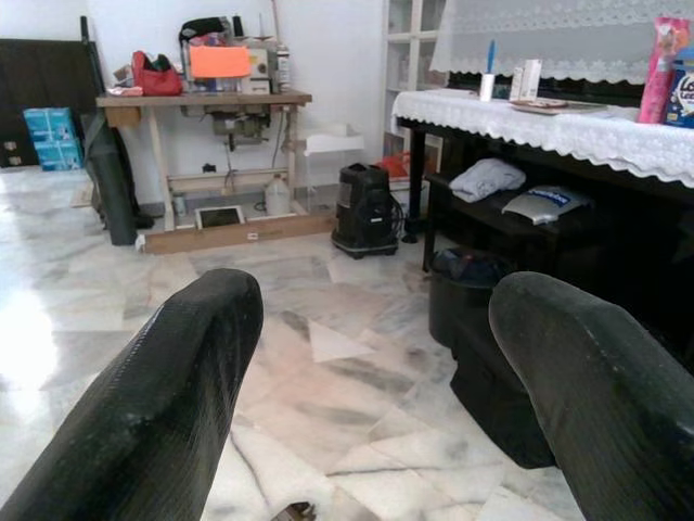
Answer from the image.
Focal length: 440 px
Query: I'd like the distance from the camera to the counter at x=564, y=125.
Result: Estimated at 1.305 meters.
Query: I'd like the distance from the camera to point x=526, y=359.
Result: Estimated at 0.088 meters.
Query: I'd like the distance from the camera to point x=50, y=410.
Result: Estimated at 1.182 meters.
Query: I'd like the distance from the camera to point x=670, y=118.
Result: Estimated at 1.036 meters.
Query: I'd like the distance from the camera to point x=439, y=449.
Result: Estimated at 1.081 meters.
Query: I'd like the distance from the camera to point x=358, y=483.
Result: Estimated at 1.001 meters.
